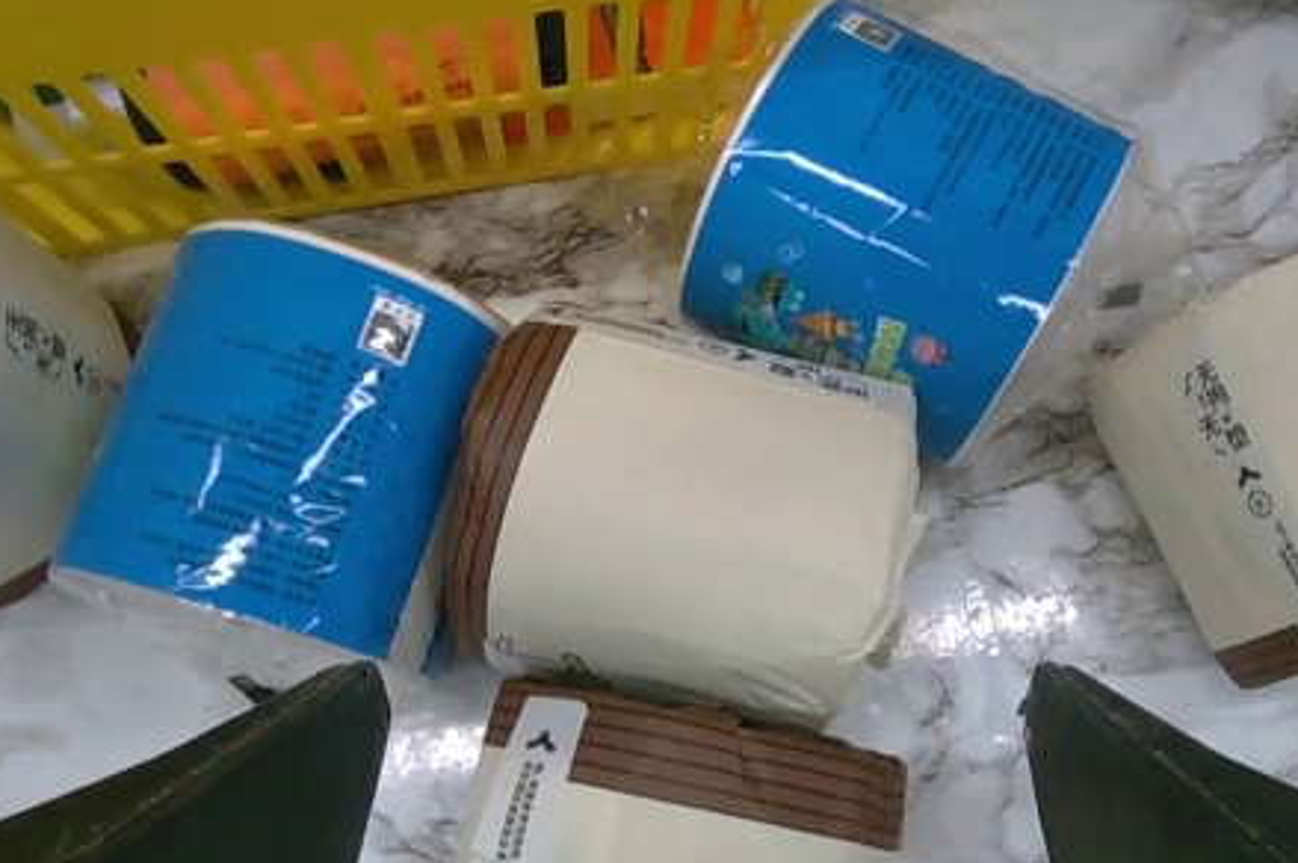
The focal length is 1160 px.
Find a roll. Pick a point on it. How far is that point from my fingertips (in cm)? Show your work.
Where the fingertips would meet: at (700, 697), depth ≈ 14.9 cm
Roll: at (687, 524), depth ≈ 28.5 cm
Forward = object depth - fingertip depth = 28.5 - 14.9 = 13.6 cm
Right of the fingertips ≈ -0.9 cm
Down from the fingertips ≈ -2.5 cm
Straight-line distance = √(forward² + right² + down²) = √(13.6² + (-0.9)² + (-2.5)²) = 13.9 cm
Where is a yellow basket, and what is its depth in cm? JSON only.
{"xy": [161, 33], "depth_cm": 29.1}
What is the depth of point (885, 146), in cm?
31.8
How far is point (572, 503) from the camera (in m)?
0.284
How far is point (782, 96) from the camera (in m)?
0.320
